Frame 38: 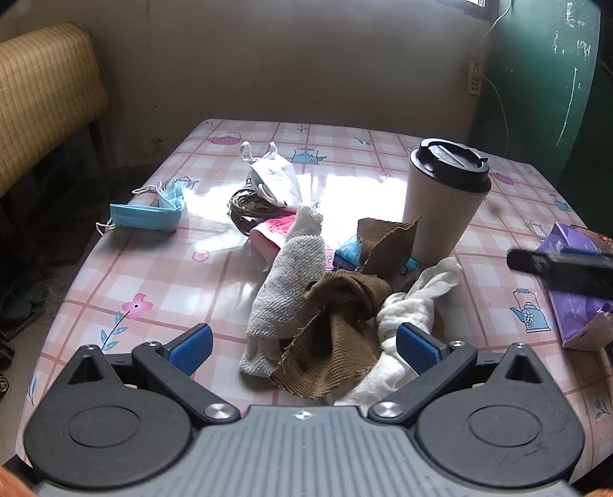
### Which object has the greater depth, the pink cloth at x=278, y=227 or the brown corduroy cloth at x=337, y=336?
pink cloth

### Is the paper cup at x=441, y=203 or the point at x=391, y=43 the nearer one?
paper cup at x=441, y=203

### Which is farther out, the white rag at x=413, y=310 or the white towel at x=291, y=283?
white towel

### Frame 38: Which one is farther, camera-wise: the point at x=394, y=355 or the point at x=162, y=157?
point at x=162, y=157

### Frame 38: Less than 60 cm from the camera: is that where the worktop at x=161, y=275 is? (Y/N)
Y

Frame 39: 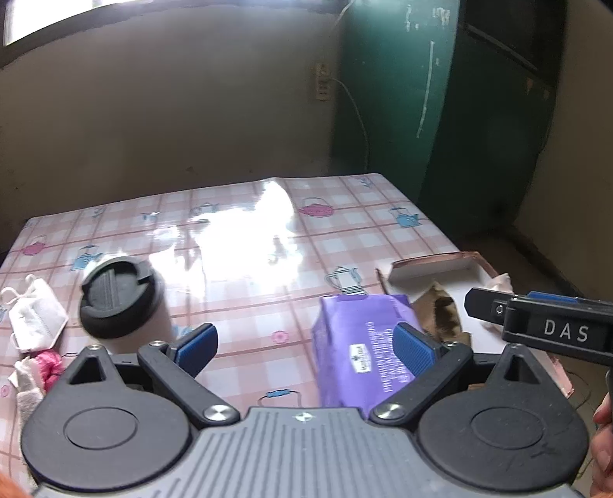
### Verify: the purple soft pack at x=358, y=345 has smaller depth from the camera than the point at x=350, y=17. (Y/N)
Y

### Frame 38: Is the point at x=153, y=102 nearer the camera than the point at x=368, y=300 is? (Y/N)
N

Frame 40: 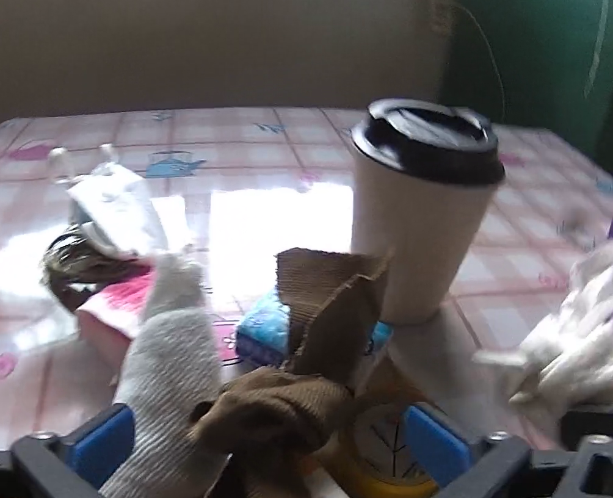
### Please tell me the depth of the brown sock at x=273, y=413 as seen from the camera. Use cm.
12.9

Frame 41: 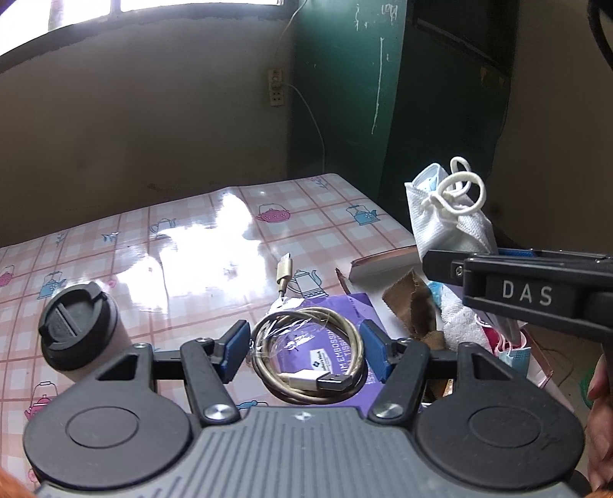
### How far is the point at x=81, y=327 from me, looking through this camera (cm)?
17.1

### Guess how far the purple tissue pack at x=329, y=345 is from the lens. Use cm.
23.2

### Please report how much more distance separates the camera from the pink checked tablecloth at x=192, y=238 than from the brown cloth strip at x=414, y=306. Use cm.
16.1

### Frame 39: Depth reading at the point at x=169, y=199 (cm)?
53.4

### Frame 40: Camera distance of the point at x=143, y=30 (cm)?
95.7

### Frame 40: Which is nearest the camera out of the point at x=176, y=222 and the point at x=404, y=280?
point at x=404, y=280

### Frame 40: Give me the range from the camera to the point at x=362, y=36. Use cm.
114.0

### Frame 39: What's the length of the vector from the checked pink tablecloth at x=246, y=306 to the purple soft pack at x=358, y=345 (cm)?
17.1

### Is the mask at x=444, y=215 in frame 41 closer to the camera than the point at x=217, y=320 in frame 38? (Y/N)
Y

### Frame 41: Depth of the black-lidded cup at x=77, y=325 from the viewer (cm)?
17.0

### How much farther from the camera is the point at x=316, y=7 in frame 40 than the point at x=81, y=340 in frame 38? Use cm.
86.8

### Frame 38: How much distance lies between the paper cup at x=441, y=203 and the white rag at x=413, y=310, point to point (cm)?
11.4

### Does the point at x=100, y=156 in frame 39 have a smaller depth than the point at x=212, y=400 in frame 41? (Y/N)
N

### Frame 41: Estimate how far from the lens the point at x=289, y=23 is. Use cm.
87.1

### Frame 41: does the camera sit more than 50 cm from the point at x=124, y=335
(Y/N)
N

